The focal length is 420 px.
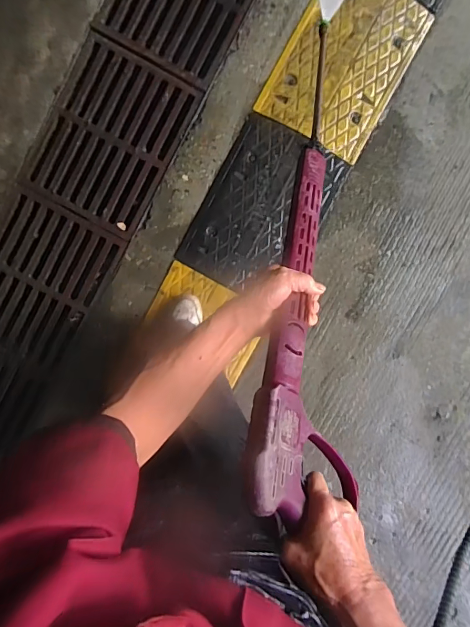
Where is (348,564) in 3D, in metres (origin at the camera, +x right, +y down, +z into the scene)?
(0.106, 0.234, 0.392)

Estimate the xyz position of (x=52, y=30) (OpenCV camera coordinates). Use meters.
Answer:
(-0.535, -0.831, 1.232)

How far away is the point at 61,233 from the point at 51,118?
13.63 inches

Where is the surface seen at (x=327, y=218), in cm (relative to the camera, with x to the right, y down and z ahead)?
(27.7, -28.5, 125.3)

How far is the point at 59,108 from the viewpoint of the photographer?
1.258 m

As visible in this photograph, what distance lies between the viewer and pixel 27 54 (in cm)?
123.7

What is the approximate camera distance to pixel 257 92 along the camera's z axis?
1.242 m

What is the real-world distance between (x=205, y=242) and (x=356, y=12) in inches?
30.46

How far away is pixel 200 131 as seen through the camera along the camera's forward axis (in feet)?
4.132

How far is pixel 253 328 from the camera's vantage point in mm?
496

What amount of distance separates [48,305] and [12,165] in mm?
435

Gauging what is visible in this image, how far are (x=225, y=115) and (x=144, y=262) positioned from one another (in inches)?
19.63

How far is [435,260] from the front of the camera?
1.245 metres

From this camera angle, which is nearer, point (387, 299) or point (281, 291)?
point (281, 291)

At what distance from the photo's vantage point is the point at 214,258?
1.248m

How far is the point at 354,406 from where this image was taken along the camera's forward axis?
4.222ft

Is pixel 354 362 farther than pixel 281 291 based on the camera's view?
Yes

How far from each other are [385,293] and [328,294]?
169 millimetres

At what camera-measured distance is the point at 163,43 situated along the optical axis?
125.0cm

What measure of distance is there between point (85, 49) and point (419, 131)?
1017 mm
